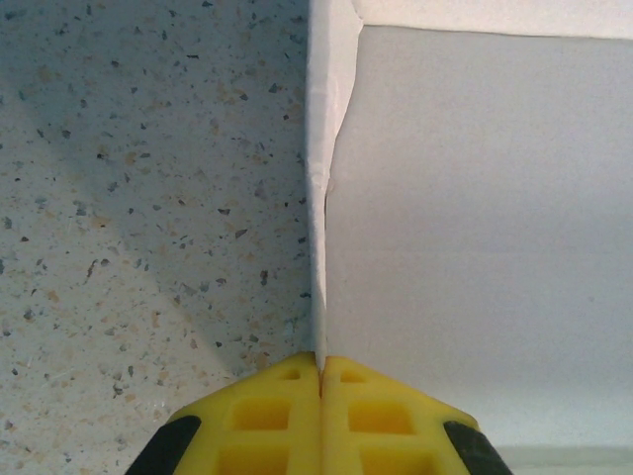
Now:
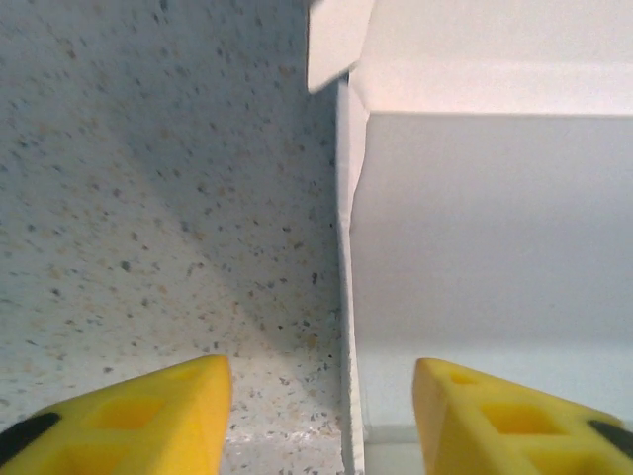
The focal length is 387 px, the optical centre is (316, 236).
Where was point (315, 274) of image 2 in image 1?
[264, 272]
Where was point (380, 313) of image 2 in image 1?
[354, 323]
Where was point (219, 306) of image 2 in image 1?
[133, 317]
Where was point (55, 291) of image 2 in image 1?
out of view
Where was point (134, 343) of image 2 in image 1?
[14, 371]
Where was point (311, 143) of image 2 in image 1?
[256, 89]
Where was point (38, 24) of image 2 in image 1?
out of view
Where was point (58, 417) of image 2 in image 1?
on the gripper
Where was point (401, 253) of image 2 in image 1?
[382, 242]
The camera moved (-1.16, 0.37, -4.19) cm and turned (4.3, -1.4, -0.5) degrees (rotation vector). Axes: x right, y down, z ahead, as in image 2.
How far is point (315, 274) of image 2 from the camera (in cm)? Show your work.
In image 1: (264, 272)
Lens distortion: small
Without the rotation = (264, 272) rotated by (-4.3, 1.4, 0.5) degrees = (273, 301)
Shift in x = 273 - 315 = -42 px
Pixels from centre = 273 - 316 = -43 px
Depth = (focal length * move right - pixels from centre * move ahead) / shift = (387 * (-1.16) - (-43) * (-4.19)) / (-42) = (-448.92 - 180.17) / (-42) = -629.09 / (-42) = 15.0 cm
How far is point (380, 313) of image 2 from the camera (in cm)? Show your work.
In image 1: (354, 323)
Lens distortion: small
Without the rotation = (354, 323) rotated by (-4.3, 1.4, 0.5) degrees = (364, 355)
Shift in y = 355 - 313 = 42 px
Pixels from centre = 355 - 236 = 119 px
Depth = (focal length * move down - pixels from centre * move ahead) / shift = (387 * 0.37 - 119 * (-4.19)) / 42 = (143.19 - (-498.61)) / 42 = 641.8 / 42 = 15.3 cm
